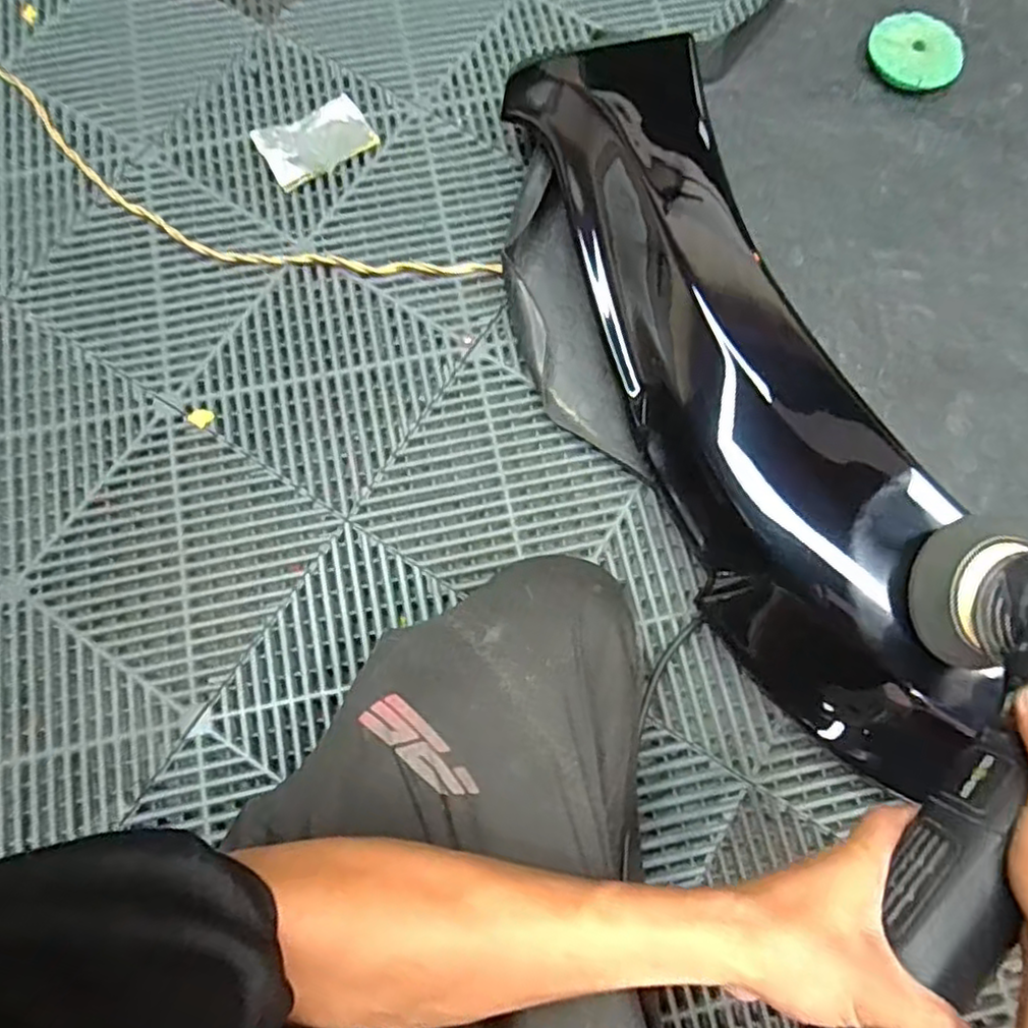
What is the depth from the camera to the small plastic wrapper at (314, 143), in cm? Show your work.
Opposite edges: (266, 163), (365, 118)
Physical span across the line of sight: about 11.2 cm
Span in pixels = sqrt((365 - 266)^2 + (163 - 118)^2) = 109 px
Focal length: about 700 px
Depth = focal length * physical span / span in pixels = 700 * 11.2 / 109 = 71.9 cm
